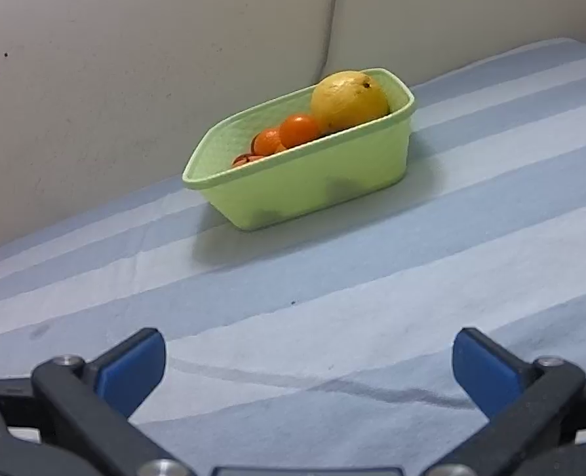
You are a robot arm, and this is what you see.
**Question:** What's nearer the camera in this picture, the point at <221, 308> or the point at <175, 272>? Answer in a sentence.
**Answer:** That's the point at <221, 308>.

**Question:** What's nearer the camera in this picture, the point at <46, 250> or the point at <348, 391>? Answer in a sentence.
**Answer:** That's the point at <348, 391>.

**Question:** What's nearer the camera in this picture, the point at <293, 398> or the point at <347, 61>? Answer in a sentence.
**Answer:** That's the point at <293, 398>.

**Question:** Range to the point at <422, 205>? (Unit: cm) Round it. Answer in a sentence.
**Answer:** It's 31 cm away.

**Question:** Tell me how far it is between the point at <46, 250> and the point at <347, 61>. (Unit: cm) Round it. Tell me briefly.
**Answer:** approx 40 cm

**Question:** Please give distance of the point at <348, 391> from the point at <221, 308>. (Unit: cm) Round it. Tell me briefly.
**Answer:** Looks like 11 cm.

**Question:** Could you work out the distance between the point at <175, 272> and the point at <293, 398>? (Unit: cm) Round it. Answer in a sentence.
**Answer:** It's about 17 cm.

